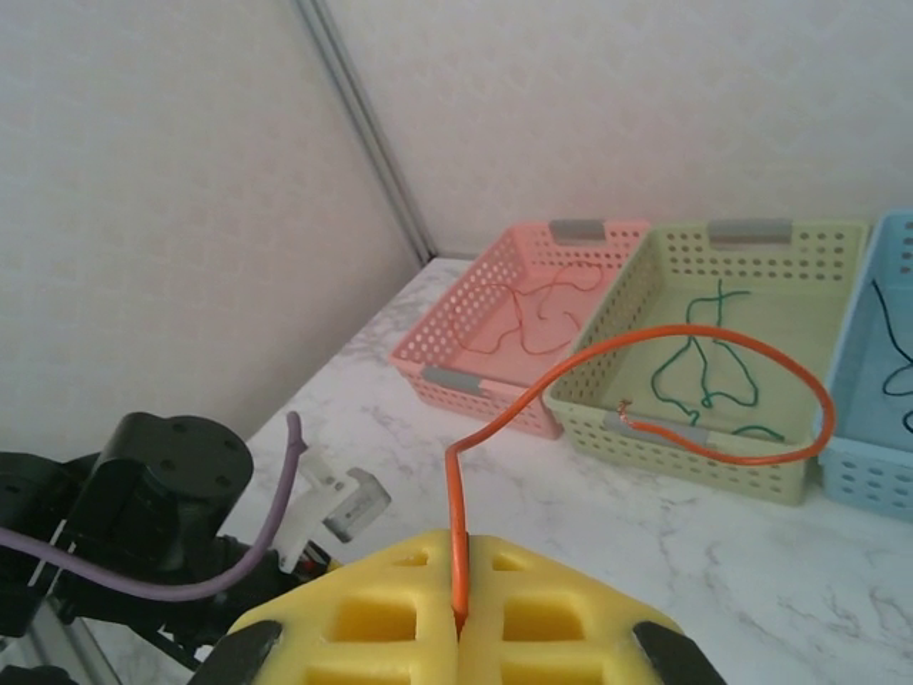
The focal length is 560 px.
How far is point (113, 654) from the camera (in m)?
0.574
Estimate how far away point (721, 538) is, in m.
0.432
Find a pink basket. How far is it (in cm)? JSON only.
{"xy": [458, 378], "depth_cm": 56.9}
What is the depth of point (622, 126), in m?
0.647
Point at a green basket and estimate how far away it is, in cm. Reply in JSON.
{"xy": [796, 267], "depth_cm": 57.6}
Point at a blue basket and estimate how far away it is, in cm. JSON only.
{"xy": [866, 460], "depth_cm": 35.9}
